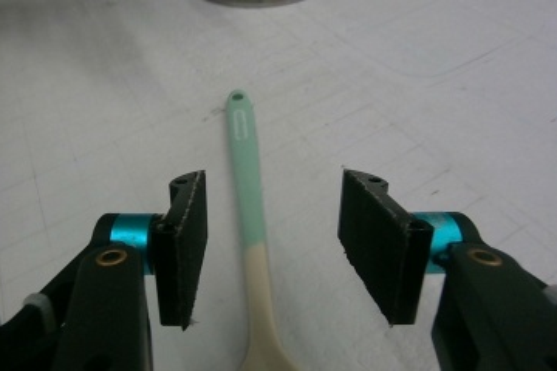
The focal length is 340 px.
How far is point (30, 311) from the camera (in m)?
0.062
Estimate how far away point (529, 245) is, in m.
0.142
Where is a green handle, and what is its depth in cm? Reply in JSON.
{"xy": [240, 119], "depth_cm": 20.3}
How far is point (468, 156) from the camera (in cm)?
17.2
